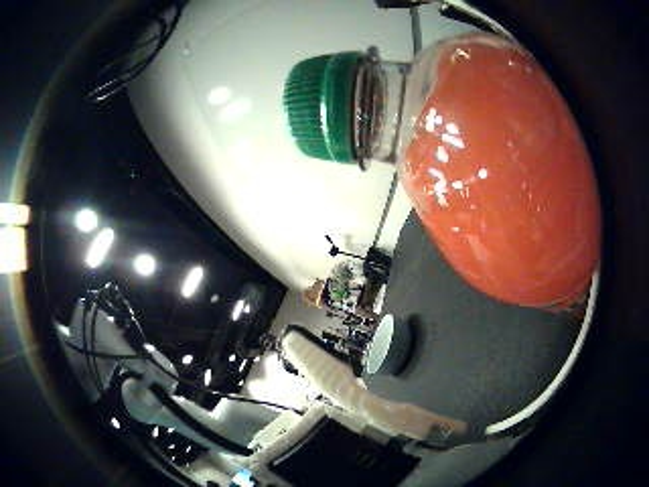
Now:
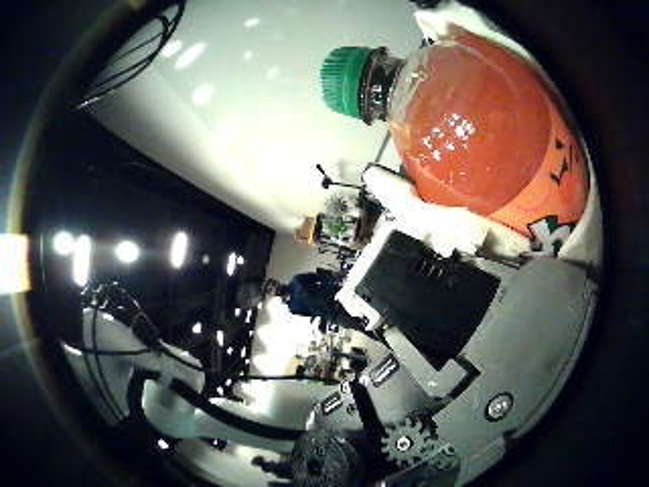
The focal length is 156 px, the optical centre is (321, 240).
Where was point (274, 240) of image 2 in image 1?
[285, 297]
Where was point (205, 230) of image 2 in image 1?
[221, 271]
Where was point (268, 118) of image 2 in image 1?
[289, 191]
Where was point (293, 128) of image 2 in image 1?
[308, 202]
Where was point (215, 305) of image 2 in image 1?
[212, 344]
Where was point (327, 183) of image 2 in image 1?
[335, 251]
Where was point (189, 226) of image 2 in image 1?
[207, 263]
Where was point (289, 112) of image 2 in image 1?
[305, 189]
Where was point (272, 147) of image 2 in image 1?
[291, 214]
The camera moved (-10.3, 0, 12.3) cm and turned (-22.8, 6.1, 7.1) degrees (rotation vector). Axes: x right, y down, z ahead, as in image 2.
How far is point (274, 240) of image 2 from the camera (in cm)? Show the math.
Same point in image 1: (285, 297)
Lens distortion: small
With the camera's turn undone = (285, 297) rotated by (22.8, -6.1, -7.1) degrees = (273, 238)
Parallax in y = 238 - 240 = -2 px, too small to triangulate
Depth ~ 631.1 cm
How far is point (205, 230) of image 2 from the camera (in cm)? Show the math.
Same point in image 1: (221, 271)
Lens distortion: too large to triangulate
Depth ~ 336.0 cm
